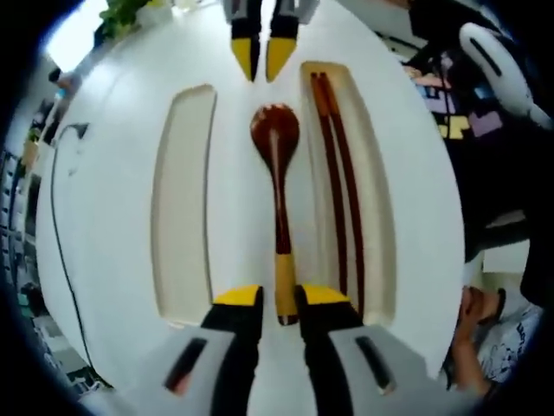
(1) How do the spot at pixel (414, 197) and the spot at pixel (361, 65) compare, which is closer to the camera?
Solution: the spot at pixel (414, 197)
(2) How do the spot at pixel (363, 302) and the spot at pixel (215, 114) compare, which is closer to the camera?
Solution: the spot at pixel (363, 302)
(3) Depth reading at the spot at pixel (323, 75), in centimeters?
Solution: approximately 14.8 centimeters
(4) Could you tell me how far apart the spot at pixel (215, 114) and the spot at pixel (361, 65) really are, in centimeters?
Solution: approximately 19.0 centimeters
